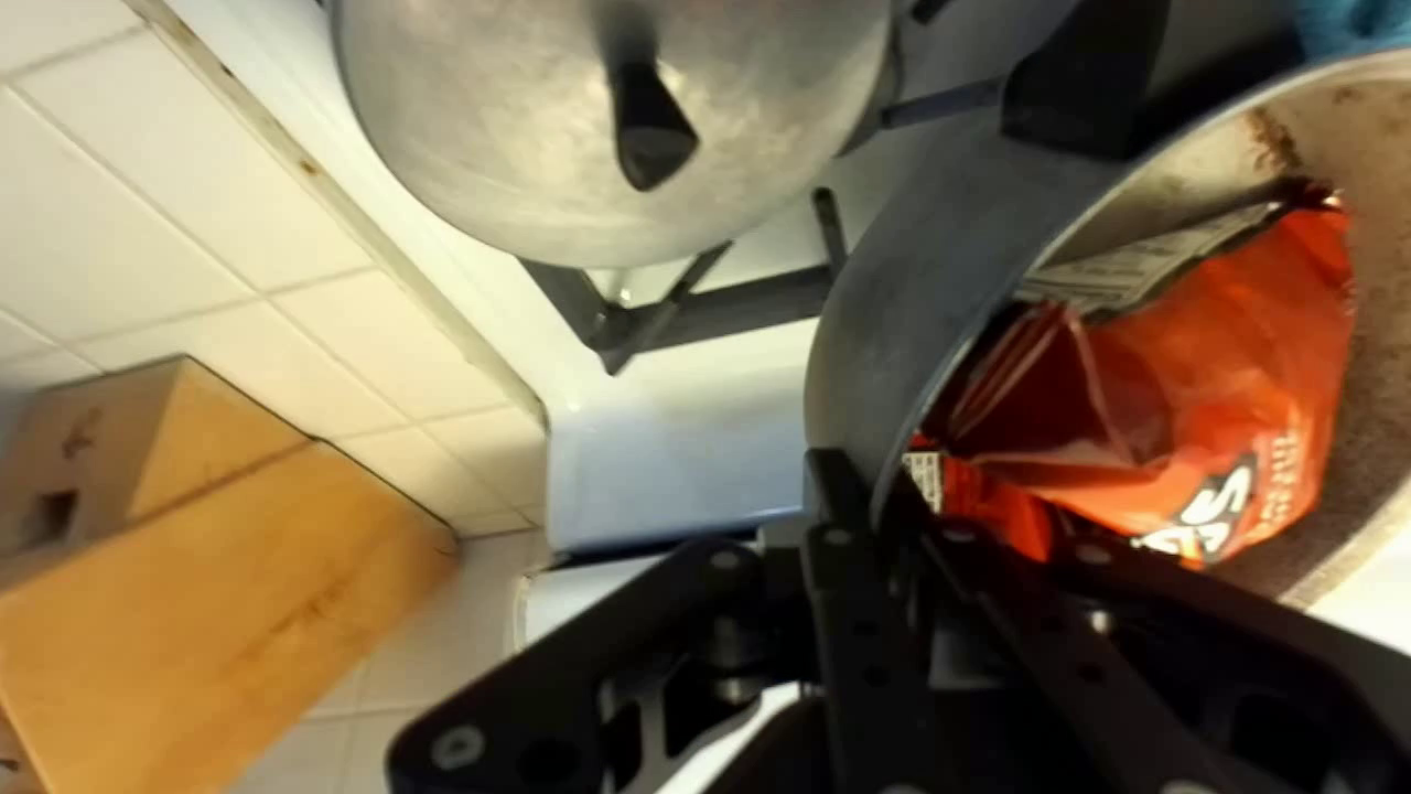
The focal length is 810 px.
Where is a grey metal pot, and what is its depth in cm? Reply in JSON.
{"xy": [595, 150], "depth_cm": 23.4}
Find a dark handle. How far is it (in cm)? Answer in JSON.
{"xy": [658, 141], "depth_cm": 20.2}
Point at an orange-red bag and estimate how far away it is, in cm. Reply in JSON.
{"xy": [1149, 415], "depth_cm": 15.3}
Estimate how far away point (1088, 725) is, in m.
0.079
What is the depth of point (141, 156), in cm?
28.0
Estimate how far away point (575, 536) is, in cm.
41.0
